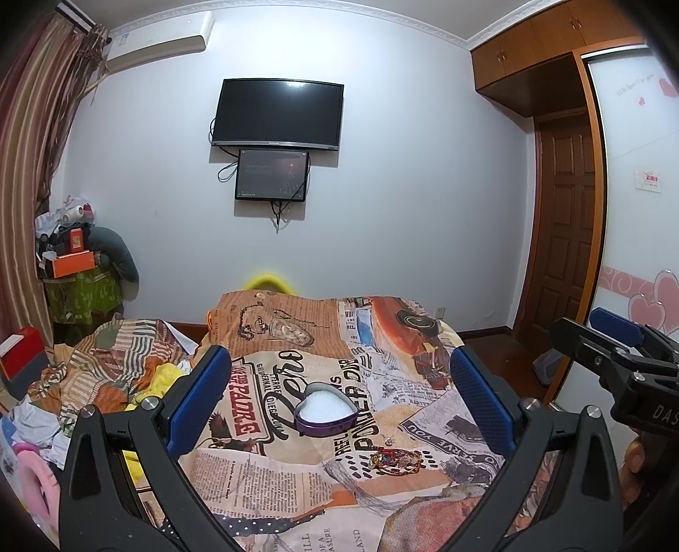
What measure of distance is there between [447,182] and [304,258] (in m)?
1.098

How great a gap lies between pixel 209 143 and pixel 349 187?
0.892 metres

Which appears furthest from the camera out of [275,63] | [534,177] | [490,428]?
[534,177]

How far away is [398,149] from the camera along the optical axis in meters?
1.502

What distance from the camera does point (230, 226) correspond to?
1.411 meters

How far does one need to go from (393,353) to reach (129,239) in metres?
1.665

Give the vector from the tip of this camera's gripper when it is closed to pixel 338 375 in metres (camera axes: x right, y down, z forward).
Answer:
(-0.002, 0.166, 0.360)

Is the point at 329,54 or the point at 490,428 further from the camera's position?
the point at 329,54

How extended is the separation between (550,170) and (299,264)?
6.959ft

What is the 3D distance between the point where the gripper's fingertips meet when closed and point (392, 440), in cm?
28.4

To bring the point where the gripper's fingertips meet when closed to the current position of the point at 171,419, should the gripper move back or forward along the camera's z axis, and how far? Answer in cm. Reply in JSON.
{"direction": "back", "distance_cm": 7.2}

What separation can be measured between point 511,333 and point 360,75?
2.415 metres

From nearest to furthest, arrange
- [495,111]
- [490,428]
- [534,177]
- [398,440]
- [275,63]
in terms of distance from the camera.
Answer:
[490,428], [398,440], [275,63], [495,111], [534,177]

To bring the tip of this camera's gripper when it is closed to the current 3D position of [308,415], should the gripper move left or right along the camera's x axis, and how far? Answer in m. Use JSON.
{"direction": "left", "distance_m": 0.050}

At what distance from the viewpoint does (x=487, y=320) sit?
6.586 ft

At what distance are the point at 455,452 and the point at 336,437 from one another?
182mm

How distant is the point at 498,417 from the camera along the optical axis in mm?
65

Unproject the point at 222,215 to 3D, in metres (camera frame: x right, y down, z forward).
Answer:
(-0.687, -0.336, 1.385)

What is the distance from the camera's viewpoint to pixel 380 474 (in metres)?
0.243

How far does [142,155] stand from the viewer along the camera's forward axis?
116.4 cm

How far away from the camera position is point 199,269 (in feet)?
4.671

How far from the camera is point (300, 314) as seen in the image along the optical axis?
2.816ft

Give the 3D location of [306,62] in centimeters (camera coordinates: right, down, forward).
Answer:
(-21.3, -133.6, 124.2)

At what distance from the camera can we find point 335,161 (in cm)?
144.8

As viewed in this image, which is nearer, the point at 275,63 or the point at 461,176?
the point at 275,63

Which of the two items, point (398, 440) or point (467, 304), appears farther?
point (467, 304)

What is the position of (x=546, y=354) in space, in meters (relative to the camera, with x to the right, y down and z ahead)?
(1.437, 0.565, 1.331)
